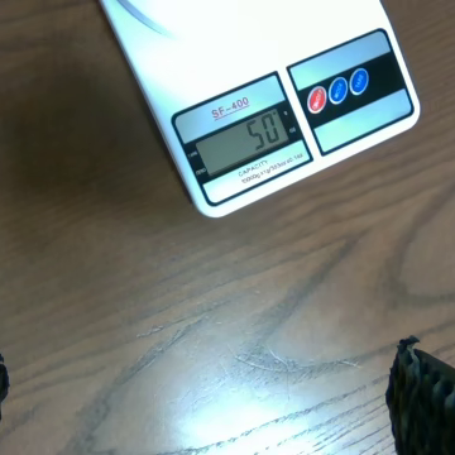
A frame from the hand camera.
Operator: How far should the jaws open to grab the display @ x=254, y=137? A rough figure will do.
Robot: 19 millimetres.
Operator: the depth at the display @ x=254, y=137? A rough figure will do.
Robot: 231 millimetres.
Operator: Sanity check: how long is the display @ x=254, y=137 really? A rough figure will do.
Robot: 50 millimetres.
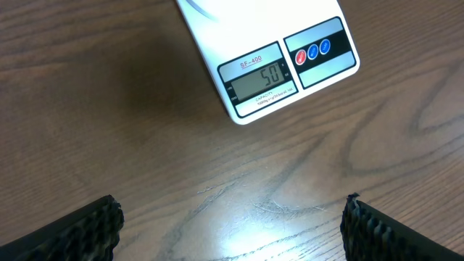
Operator: the depth at the scale? A rough figure will do.
Robot: 232 millimetres.
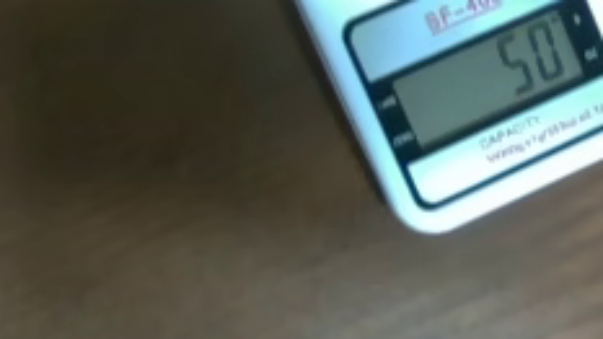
Operator: the depth at the display @ x=513, y=68? A rough figure will do.
Robot: 231 millimetres.
